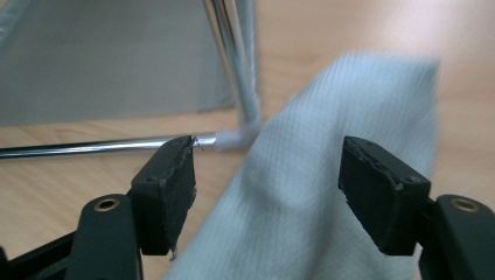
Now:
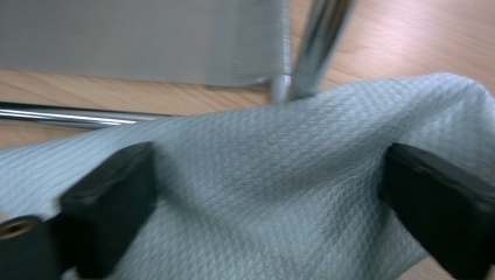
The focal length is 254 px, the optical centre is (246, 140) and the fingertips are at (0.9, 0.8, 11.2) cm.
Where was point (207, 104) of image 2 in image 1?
[201, 124]
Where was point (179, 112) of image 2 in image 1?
[182, 133]
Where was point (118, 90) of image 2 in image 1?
[143, 123]
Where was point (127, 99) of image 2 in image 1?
[149, 128]
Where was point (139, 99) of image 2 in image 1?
[156, 127]
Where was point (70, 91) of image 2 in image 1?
[111, 129]
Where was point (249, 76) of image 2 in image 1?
[224, 100]
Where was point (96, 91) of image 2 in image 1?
[128, 126]
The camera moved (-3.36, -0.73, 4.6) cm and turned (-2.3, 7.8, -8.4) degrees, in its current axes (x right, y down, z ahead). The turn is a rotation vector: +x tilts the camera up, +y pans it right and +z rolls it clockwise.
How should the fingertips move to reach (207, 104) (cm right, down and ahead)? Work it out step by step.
Match in image 1: (201, 124)
Lens distortion: small
Without the rotation = (201, 124) rotated by (2.3, -7.8, 8.4) degrees = (168, 104)
Parallax in x = 168 - 207 = -39 px
Pixels from centre = 168 - 246 = -78 px
Depth = (focal length × move right - pixels from centre × move ahead) / parallax = (254 × (-3.36) - (-78) × 4.6) / (-39) = (-853.44 - (-358.8)) / (-39) = -494.64 / (-39) = 12.7 cm
Right of the camera = (x - centre x) × depth / focal length = (207 - 246) × 12.7 / 254 = -1.9 cm
Down from the camera = (y - centre y) × depth / focal length = (104 - 140) × 12.7 / 254 = -1.8 cm
From the fingertips = (right, down, depth) - fingertips = (-1.9, -1.8, 12.7) - (0.9, 0.8, 11.2) = (-2.8, -2.6, 1.5) cm
Would the fingertips close on that exact spot? no
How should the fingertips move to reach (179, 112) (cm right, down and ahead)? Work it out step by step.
Match in image 1: (182, 133)
Lens distortion: small
Without the rotation = (182, 133) rotated by (2.3, -7.8, 8.4) degrees = (146, 110)
Parallax in x = 146 - 179 = -33 px
Pixels from centre = 146 - 246 = -100 px
Depth = (focal length × move right - pixels from centre × move ahead) / parallax = (254 × (-3.36) - (-100) × 4.6) / (-33) = (-853.44 - (-460)) / (-33) = -393.44 / (-33) = 11.9 cm
Right of the camera = (x - centre x) × depth / focal length = (179 - 246) × 11.9 / 254 = -3.1 cm
Down from the camera = (y - centre y) × depth / focal length = (112 - 140) × 11.9 / 254 = -1.3 cm
From the fingertips = (right, down, depth) - fingertips = (-3.1, -1.3, 11.9) - (0.9, 0.8, 11.2) = (-4.0, -2.1, 0.7) cm
Would the fingertips close on that exact spot? no
